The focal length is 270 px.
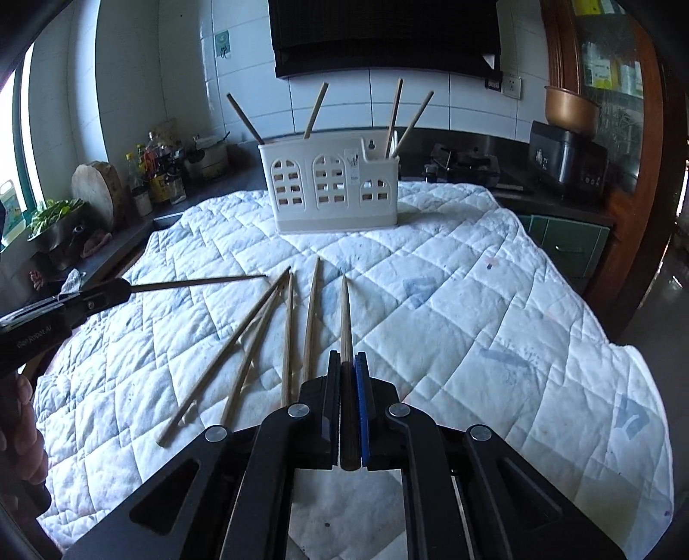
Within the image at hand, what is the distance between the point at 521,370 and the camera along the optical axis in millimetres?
182

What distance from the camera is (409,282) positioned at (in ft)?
0.94

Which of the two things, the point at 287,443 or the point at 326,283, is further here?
the point at 326,283

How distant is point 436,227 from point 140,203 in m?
0.96

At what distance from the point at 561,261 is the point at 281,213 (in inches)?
33.21

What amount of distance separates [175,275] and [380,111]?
98.4 centimetres

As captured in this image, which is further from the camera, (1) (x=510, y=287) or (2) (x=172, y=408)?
(1) (x=510, y=287)

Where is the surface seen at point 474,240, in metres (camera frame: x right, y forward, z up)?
(0.191, 0.348, 0.077)

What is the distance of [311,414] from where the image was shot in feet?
0.25

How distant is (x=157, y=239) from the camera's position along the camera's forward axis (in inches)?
17.35

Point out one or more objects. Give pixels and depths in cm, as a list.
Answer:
- white utensil holder [330, 190]: 35.0 cm

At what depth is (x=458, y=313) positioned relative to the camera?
0.796 ft

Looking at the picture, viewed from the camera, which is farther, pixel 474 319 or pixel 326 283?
pixel 326 283

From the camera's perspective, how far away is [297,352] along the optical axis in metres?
0.22

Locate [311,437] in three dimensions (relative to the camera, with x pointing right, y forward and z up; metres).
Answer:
(-0.009, 0.070, -0.043)

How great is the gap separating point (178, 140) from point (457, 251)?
4.383ft

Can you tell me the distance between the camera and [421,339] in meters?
0.22

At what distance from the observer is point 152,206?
29.82 inches
